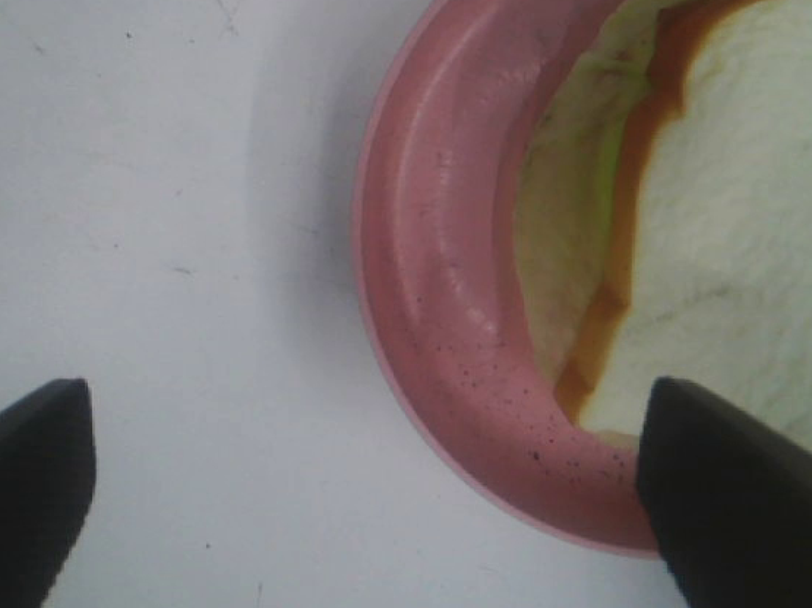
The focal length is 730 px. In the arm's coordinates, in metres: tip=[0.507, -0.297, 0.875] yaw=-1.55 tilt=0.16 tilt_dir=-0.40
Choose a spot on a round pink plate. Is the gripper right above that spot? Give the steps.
Round pink plate: at (482, 65)
Where the gripper would land: (336, 255)
Offset right in the picture ≈ 0.047 m
Offset up in the picture ≈ 0.062 m
Picture right, in the arm's axes = (cos(yaw), sin(yaw)) = (cos(-1.55), sin(-1.55)) = (0.021, -1.000)
Picture up, in the arm's axes = (-sin(yaw), cos(yaw)) = (1.000, 0.021)
Move = offset right × picture right + offset up × picture up = 0.047 × (0.021, -1.000) + 0.062 × (1.000, 0.021) = (0.063, -0.046) m
New position = tip + move = (0.507, -0.297) + (0.063, -0.046) = (0.570, -0.343) m
Distance to move = √(0.063² + (-0.046)²) = 0.078 m
Lined up (within 0.02 m)? 0.078 ≥ 0.02, so no
